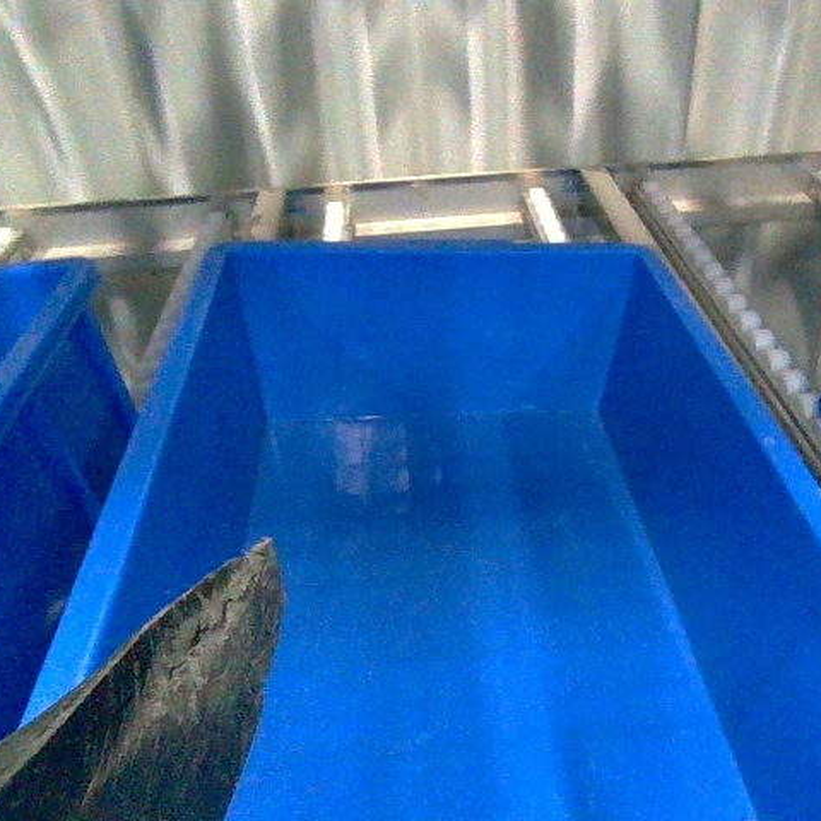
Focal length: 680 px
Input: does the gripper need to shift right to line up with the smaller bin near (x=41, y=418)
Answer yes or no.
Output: no
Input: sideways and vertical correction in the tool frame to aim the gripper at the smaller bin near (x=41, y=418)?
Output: You'd move 28 centimeters to the left and 13 centimeters down.
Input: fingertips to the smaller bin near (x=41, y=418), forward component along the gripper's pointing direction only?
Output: Close to 27 centimeters.
